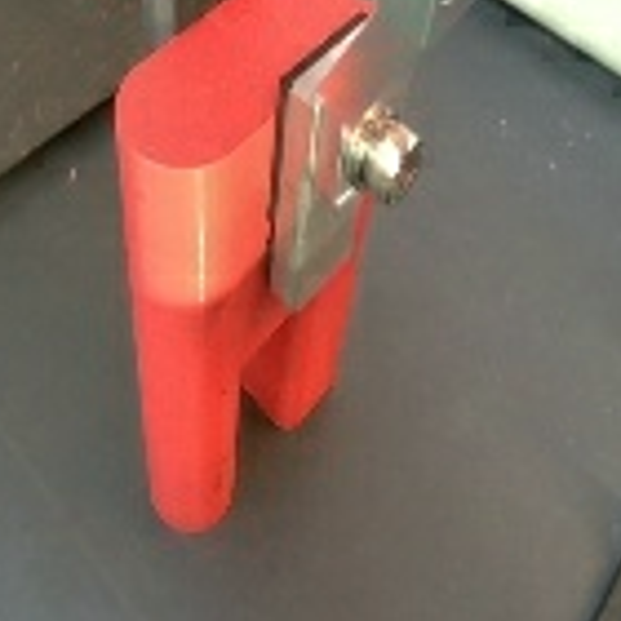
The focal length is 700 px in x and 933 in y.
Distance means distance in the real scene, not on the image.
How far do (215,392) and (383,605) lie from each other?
71mm

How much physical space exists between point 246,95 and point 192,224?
0.02m

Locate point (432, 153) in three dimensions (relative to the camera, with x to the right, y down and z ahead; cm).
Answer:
(4.5, -4.4, 27.3)

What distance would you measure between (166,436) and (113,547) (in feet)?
0.14

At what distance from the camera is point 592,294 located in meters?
0.24

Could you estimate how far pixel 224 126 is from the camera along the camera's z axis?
0.12 metres

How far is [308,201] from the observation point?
130 mm

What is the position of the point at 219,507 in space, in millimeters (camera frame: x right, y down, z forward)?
(-25, 40, 185)

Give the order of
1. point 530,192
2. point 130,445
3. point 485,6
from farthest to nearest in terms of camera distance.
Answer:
point 485,6 → point 530,192 → point 130,445

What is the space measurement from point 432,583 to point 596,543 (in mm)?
47

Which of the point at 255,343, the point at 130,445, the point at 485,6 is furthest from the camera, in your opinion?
the point at 485,6

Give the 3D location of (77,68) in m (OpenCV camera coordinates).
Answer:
(-0.087, -0.068, 0.252)

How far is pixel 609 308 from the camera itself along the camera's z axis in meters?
0.24

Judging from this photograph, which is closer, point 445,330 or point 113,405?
point 113,405

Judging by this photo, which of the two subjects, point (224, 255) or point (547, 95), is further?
point (547, 95)

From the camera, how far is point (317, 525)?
0.632 feet

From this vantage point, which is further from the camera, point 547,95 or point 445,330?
point 547,95

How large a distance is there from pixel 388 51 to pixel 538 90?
0.650 ft

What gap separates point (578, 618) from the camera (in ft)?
0.62

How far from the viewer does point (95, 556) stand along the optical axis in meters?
0.18

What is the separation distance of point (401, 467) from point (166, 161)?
0.371 ft

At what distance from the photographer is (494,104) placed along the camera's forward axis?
291mm

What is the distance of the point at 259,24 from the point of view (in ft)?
0.45
